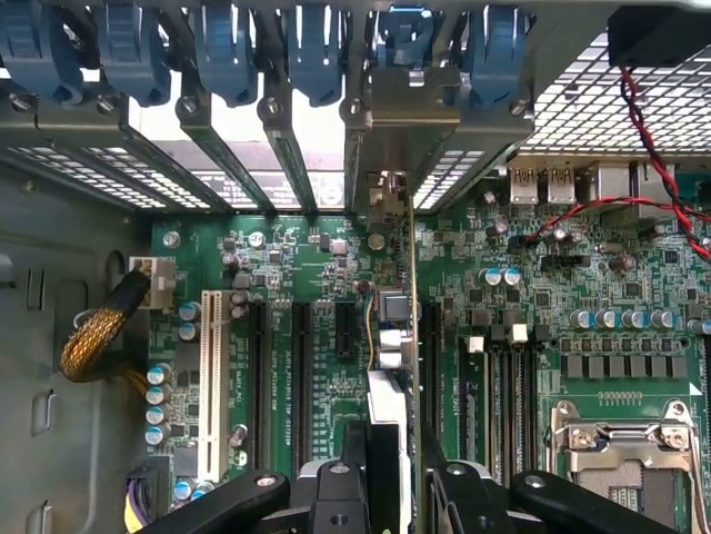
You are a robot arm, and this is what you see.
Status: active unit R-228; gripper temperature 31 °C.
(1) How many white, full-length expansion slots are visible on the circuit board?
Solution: One
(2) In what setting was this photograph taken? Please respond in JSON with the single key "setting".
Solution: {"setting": "inside an open metal computer case"}
(3) Please give distance of the point at column 533, row 230 from the point at column 213, row 407. Report lengths in inches. Leave out the unit.
Solution: 6.9
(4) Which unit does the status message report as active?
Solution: R-228
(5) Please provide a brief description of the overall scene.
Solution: The photograph shows the interior of a computer, with a green circuit board carrying slots, capacitors and connectors. A black gripper reaches in from the bottom edge, close to an upright card fitted in one of the slots. Blue plastic clips line the top, and a twisted red and black cable runs along the right side.
(6) what depth is the green motherboard seen at column 301, row 256 at
Report lengths in inches. Leave out the unit.
Solution: 8.5
(7) What's the z-distance of the point at column 324, row 39 from the camera (inches)? Leave out the unit.
Solution: 3.7
(8) Could you work out the distance between the point at column 324, row 39 and the green motherboard seen at column 301, row 256 (inches)? Leave out the unit.
Solution: 5.2
